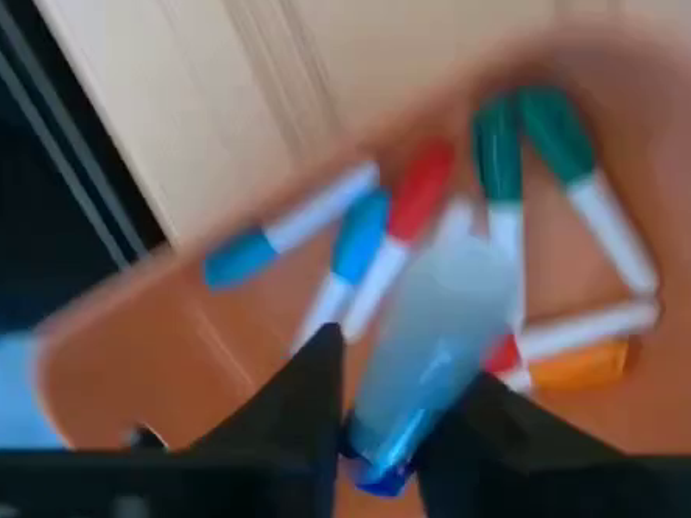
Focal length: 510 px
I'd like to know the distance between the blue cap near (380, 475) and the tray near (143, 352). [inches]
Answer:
5.6 inches.
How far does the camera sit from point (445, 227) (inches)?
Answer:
7.6 inches.
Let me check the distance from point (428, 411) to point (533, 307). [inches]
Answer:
5.5 inches.
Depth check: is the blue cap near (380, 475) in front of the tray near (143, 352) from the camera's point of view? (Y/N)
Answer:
Y.
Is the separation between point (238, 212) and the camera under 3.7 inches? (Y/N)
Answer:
N.
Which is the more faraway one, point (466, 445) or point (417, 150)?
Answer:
Point (417, 150).
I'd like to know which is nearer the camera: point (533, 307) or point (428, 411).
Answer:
Point (428, 411).
